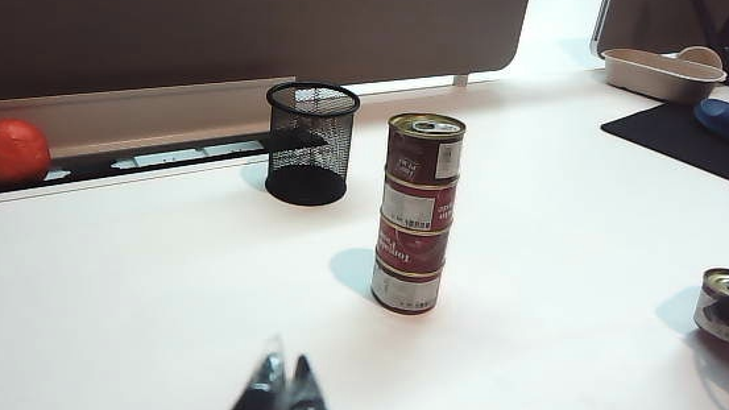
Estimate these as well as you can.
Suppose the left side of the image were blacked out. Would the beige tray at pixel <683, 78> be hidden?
No.
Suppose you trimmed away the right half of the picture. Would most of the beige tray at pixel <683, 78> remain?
No.
